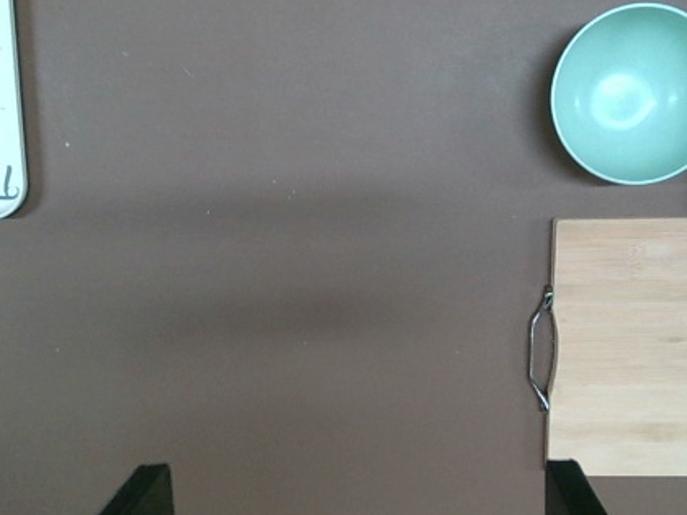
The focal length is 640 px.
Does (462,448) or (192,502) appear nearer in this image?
(462,448)

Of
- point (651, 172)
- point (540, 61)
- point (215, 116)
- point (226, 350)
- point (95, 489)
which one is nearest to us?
point (651, 172)

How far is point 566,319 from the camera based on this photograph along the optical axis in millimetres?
530

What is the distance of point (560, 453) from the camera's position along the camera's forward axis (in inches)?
21.85

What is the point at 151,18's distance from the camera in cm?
53.6

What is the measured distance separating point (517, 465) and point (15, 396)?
0.47m

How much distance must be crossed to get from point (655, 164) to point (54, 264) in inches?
20.47

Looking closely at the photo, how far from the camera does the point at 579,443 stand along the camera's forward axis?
55.0 centimetres

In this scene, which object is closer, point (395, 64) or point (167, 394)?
point (395, 64)

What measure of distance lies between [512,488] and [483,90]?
1.179 ft

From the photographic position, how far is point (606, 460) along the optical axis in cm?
55.0

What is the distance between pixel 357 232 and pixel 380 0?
193mm

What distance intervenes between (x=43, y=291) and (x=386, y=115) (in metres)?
0.35

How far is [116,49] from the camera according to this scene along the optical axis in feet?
1.79

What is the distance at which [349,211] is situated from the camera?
0.55 m

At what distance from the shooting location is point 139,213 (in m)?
0.57

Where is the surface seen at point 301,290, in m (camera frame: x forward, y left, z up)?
(0.566, 0.036, -0.029)

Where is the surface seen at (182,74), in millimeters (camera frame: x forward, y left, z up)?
(542, 134, 154)

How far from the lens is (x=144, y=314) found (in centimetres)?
58.9

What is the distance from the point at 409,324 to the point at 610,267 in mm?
180

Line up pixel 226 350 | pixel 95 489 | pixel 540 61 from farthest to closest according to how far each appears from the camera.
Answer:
pixel 95 489, pixel 226 350, pixel 540 61

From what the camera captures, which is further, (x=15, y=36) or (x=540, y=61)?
(x=15, y=36)

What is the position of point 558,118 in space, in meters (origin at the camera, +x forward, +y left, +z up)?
(0.466, -0.164, 0.106)
